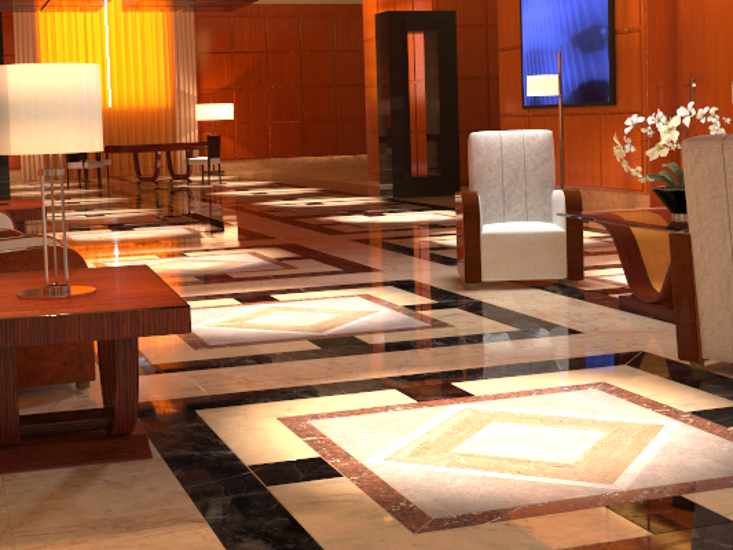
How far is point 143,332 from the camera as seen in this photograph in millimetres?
3574

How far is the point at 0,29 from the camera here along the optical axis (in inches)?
564

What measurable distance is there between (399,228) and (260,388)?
22.9 feet

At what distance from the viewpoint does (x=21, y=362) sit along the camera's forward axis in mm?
4849

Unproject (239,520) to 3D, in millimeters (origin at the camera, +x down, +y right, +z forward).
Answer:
(659, -341, 3324)

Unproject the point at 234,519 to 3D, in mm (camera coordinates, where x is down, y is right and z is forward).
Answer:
(658, -358, 3337)

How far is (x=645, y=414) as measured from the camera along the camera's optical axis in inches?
171

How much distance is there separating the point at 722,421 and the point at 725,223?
900mm

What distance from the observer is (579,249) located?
7.51 metres

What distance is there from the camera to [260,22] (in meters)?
27.1

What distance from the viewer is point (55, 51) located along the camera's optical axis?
83.9ft

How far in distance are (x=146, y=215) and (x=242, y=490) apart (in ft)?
37.3

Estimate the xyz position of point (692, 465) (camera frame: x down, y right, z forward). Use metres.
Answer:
(0.57, 0.98, 3.72)

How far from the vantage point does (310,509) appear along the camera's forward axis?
340 centimetres

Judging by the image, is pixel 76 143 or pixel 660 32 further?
pixel 660 32

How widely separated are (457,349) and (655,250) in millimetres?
1658

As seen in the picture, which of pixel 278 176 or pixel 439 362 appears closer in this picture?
pixel 439 362

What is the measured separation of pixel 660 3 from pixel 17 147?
9262 millimetres

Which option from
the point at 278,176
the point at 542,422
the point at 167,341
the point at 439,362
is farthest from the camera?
the point at 278,176

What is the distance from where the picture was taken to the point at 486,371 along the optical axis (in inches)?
202

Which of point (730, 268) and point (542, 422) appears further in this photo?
point (730, 268)

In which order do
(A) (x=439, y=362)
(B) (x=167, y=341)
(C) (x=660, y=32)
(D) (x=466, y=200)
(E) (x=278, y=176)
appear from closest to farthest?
(A) (x=439, y=362) → (B) (x=167, y=341) → (D) (x=466, y=200) → (C) (x=660, y=32) → (E) (x=278, y=176)

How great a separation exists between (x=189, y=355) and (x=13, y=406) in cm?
200
